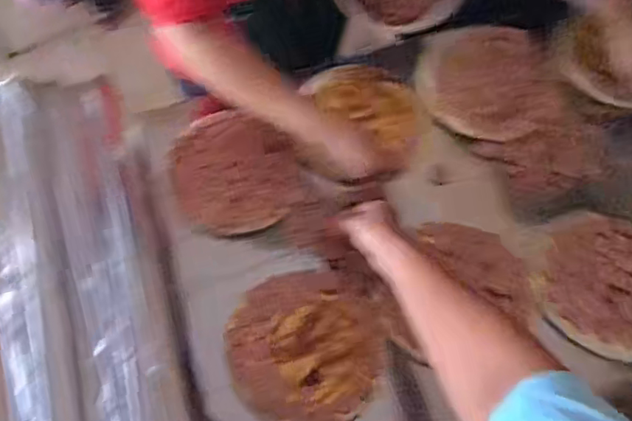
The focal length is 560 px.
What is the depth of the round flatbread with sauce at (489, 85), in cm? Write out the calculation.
Opposite edges: (414, 84), (560, 85)
Physical size: about 21.9 cm
Size in pixels = sqrt((560 - 414)^2 + (85 - 84)^2) = 146 px
Distance = focal length * physical size / size in pixels = 560 * 21.9 / 146 = 84.0 cm
